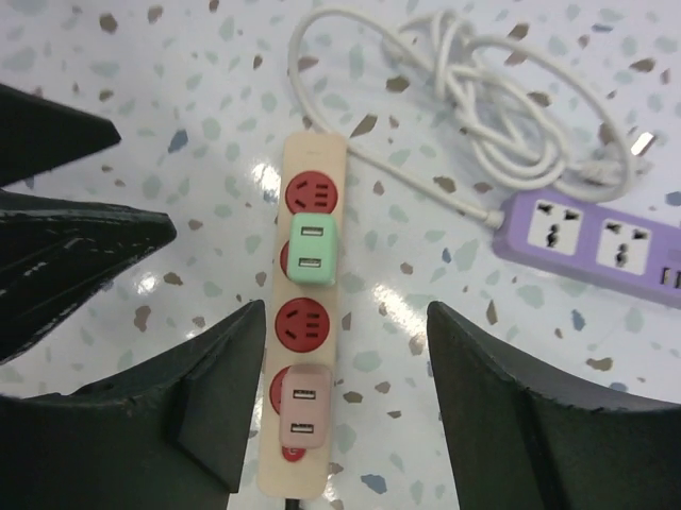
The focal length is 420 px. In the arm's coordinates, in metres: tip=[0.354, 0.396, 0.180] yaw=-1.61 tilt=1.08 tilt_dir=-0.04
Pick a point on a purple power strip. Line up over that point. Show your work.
Purple power strip: at (596, 235)
Going straight down, the gripper lands at: (346, 330)
Gap right in the image ≈ 0.174 m
Gap up in the image ≈ 0.063 m
Image right, in the arm's axes = (cos(yaw), sin(yaw)) = (cos(-1.61), sin(-1.61)) = (-0.039, -0.999)
Image up, in the arm's axes = (-sin(yaw), cos(yaw)) = (0.999, -0.039)
Move = gap right × image right + gap up × image up = 0.174 × (-0.039, -0.999) + 0.063 × (0.999, -0.039) = (0.056, -0.176) m
New position = tip + move = (0.354, 0.396) + (0.056, -0.176) = (0.410, 0.220) m
Distance to move = √(0.056² + (-0.176)²) = 0.185 m
Lined up before moving (within 0.02 m)? 0.185 ≥ 0.02, so no
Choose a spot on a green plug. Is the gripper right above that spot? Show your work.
Green plug: at (314, 248)
Going straight down, the gripper lands at: (346, 330)
Gap right in the image ≈ -0.018 m
Gap up in the image ≈ 0.042 m
Image right, in the arm's axes = (cos(yaw), sin(yaw)) = (cos(-1.61), sin(-1.61)) = (-0.039, -0.999)
Image up, in the arm's axes = (-sin(yaw), cos(yaw)) = (0.999, -0.039)
Move = gap right × image right + gap up × image up = -0.018 × (-0.039, -0.999) + 0.042 × (0.999, -0.039) = (0.043, 0.016) m
New position = tip + move = (0.354, 0.396) + (0.043, 0.016) = (0.397, 0.412) m
Distance to move = √(0.043² + 0.016²) = 0.046 m
Lined up (within 0.02 m)? 0.046 ≥ 0.02, so no
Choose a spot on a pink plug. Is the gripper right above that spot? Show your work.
Pink plug: at (299, 408)
Going straight down, the gripper lands at: (346, 330)
Gap right in the image ≈ -0.025 m
Gap up in the image ≈ -0.045 m
Image right, in the arm's axes = (cos(yaw), sin(yaw)) = (cos(-1.61), sin(-1.61)) = (-0.039, -0.999)
Image up, in the arm's axes = (-sin(yaw), cos(yaw)) = (0.999, -0.039)
Move = gap right × image right + gap up × image up = -0.025 × (-0.039, -0.999) + (-0.045) × (0.999, -0.039) = (-0.044, 0.027) m
New position = tip + move = (0.354, 0.396) + (-0.044, 0.027) = (0.310, 0.423) m
Distance to move = √((-0.044)² + 0.027²) = 0.052 m
Lined up (within 0.02 m)? 0.052 ≥ 0.02, so no
